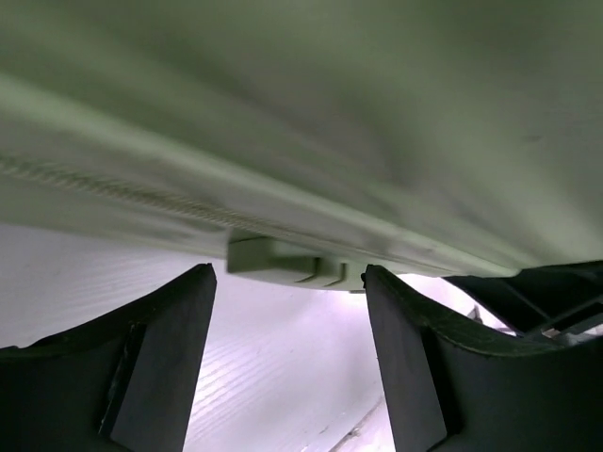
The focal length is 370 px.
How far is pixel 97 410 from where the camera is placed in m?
0.067

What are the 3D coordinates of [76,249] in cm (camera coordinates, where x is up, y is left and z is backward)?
(-0.8, 10.7, -17.1)

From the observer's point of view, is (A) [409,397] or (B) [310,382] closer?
(A) [409,397]

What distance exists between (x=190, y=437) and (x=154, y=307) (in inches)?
5.35

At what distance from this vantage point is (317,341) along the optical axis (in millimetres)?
285

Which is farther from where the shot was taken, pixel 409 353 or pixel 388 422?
pixel 388 422

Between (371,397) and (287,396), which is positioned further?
(371,397)

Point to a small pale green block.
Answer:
[283, 262]

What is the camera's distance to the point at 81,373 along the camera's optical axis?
6.2 centimetres

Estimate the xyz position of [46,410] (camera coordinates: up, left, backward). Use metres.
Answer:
(-0.028, 0.040, -0.057)

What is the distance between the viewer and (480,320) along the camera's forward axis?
1.751 feet

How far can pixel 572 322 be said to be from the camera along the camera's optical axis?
0.229 metres

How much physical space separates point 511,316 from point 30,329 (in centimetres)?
27.1

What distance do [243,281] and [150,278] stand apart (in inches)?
2.48

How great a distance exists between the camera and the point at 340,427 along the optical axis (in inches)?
11.31

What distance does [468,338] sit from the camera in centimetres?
7.4

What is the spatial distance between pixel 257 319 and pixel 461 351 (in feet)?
0.643

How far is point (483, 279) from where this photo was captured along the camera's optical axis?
0.245 meters
